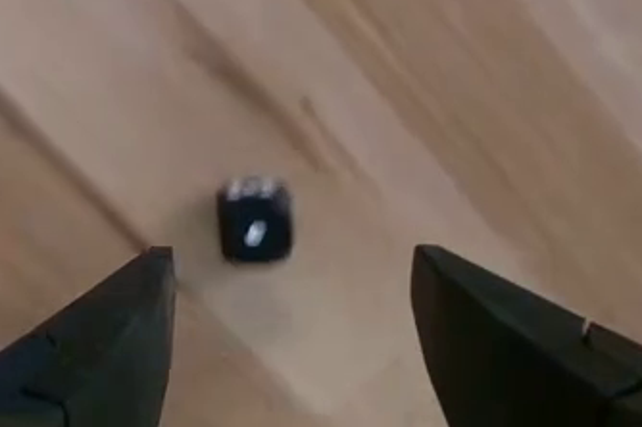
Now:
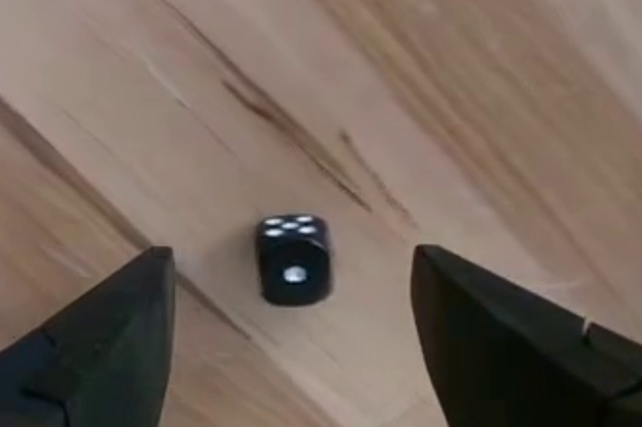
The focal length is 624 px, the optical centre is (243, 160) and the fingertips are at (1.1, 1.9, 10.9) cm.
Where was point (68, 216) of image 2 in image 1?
[36, 183]
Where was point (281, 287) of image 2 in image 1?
[241, 252]
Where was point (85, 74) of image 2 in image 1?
[55, 36]
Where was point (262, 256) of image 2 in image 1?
[223, 221]
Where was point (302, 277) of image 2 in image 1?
[262, 242]
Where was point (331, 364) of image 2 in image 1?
[290, 332]
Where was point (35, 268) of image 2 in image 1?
[1, 238]
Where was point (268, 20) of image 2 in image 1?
out of view
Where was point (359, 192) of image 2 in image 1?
[321, 157]
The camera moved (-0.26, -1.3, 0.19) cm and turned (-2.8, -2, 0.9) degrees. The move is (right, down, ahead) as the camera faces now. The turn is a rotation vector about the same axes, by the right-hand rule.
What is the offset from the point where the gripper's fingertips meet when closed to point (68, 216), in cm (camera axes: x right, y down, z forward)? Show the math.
In image 1: (36, 183)
Lens distortion: small
Without the rotation = (36, 183) rotated by (2.8, 2, -0.9) degrees = (60, 155)
Parallax in y = 155 - 216 = -61 px
Pixels from centre = 155 - 160 = -5 px
Depth = (focal length * move down - pixels from centre * move ahead) / parallax = (624 * (-1.3) - (-5) * 0.19) / (-61) = (-811.2 - (-0.95)) / (-61) = -810.25 / (-61) = 13.3 cm
Right of the camera = (x - centre x) * depth / focal length = (68 - 243) * 13.3 / 624 = -3.7 cm
Down from the camera = (y - centre y) * depth / focal length = (216 - 160) * 13.3 / 624 = 1.2 cm
From the fingertips = (right, down, depth) - fingertips = (-3.7, 1.2, 13.3) - (1.1, 1.9, 10.9) = (-4.8, -0.7, 2.4) cm
Would closing now pinch that exact spot? no
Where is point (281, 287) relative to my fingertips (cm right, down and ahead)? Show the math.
In image 1: (241, 252)
Lens distortion: small
Without the rotation = (241, 252) rotated by (2.8, 2, -0.9) degrees = (264, 221)
Parallax in y = 221 - 287 = -66 px
Pixels from centre = 221 - 160 = 61 px
Depth = (focal length * move down - pixels from centre * move ahead) / parallax = (624 * (-1.3) - 61 * 0.19) / (-66) = (-811.2 - 11.59) / (-66) = -822.79 / (-66) = 12.5 cm
Right of the camera = (x - centre x) * depth / focal length = (281 - 243) * 12.5 / 624 = 0.8 cm
Down from the camera = (y - centre y) * depth / focal length = (287 - 160) * 12.5 / 624 = 2.5 cm
From the fingertips = (right, down, depth) - fingertips = (0.8, 2.5, 12.5) - (1.1, 1.9, 10.9) = (-0.3, 0.6, 1.6) cm
Would closing now pinch that exact spot? maybe
